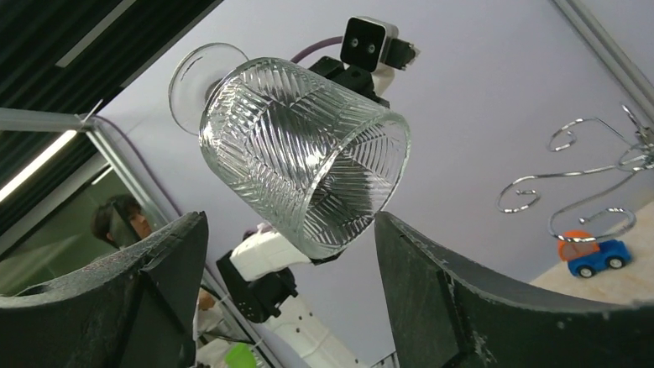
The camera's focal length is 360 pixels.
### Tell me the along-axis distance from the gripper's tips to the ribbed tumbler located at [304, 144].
1.7 cm

